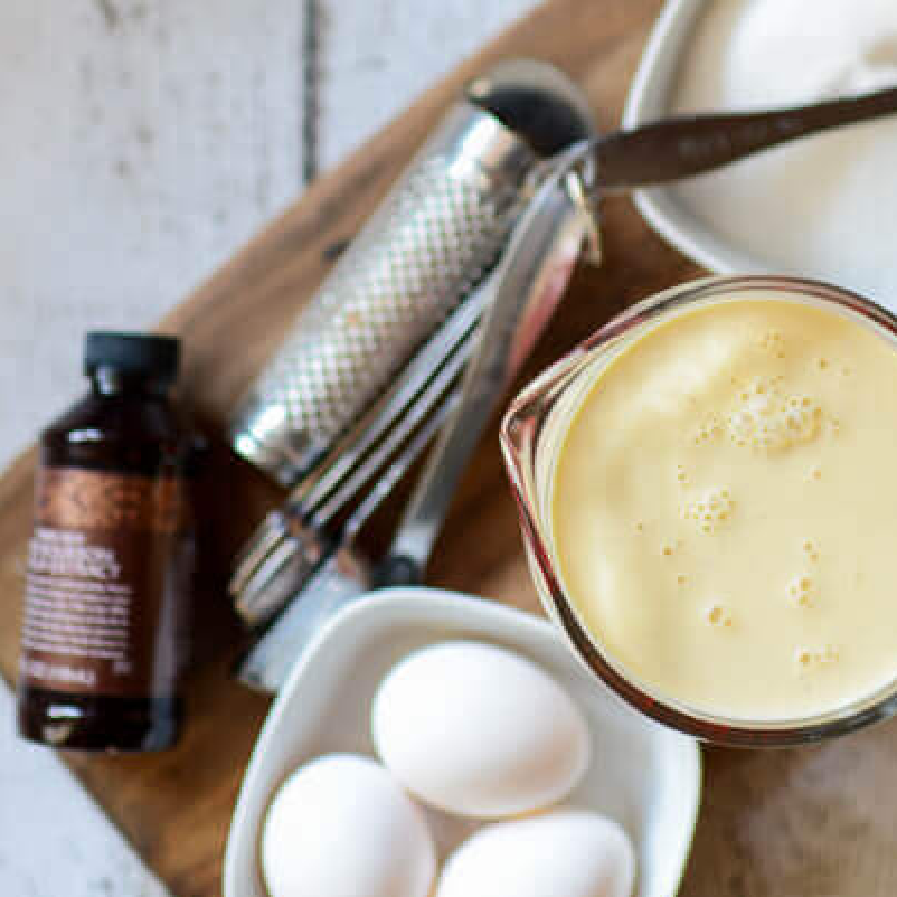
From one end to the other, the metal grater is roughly 0.134 m.
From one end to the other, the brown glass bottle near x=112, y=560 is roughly 0.111 m.
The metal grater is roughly 0.032 m across.
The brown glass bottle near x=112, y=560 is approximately 0.043 m in width.
